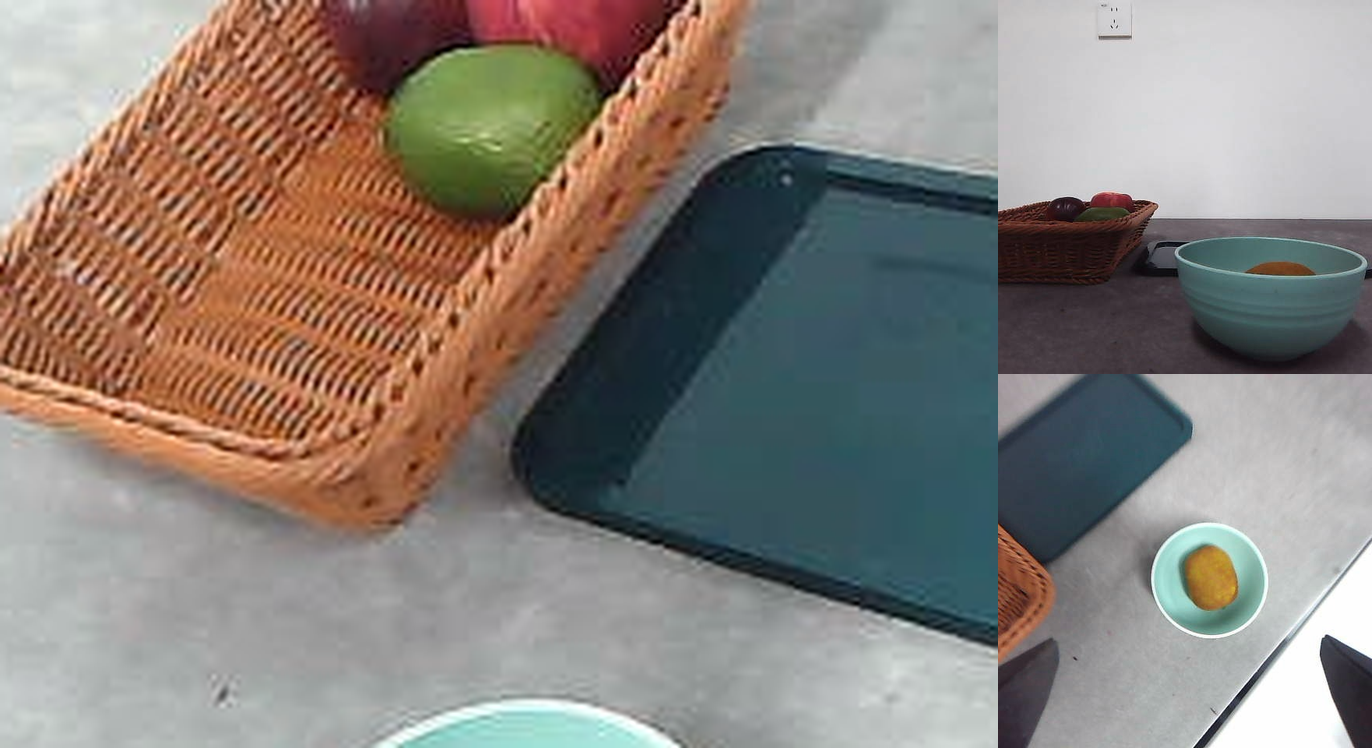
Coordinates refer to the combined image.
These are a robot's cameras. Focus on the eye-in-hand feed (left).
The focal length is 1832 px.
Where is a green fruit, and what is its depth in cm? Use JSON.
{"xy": [486, 123], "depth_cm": 58.7}
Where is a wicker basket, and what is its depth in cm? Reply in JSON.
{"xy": [246, 278], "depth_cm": 65.2}
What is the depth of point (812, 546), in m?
0.51
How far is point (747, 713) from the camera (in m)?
0.49
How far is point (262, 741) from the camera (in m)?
0.54
